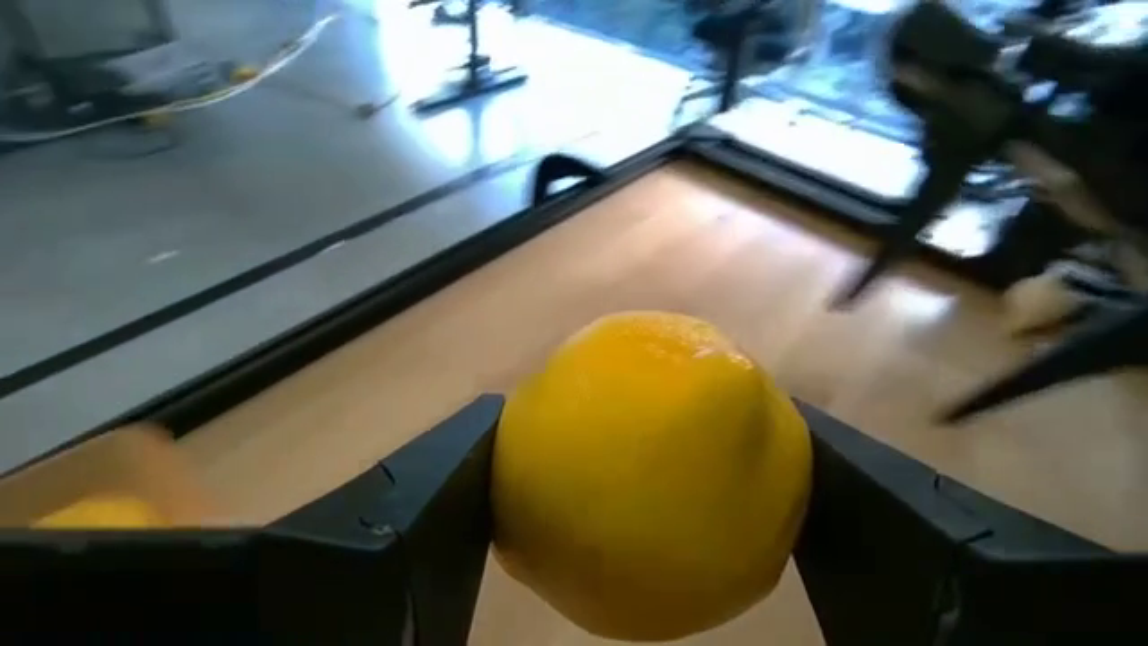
Can I get the width of the yellow lemon?
[A] 7.0 centimetres [B] 16.0 centimetres [C] 10.6 centimetres [D] 4.6 centimetres
-> D
Depth of the yellow lemon from the viewer?
[A] 7.5 centimetres [B] 3.7 centimetres
-> A
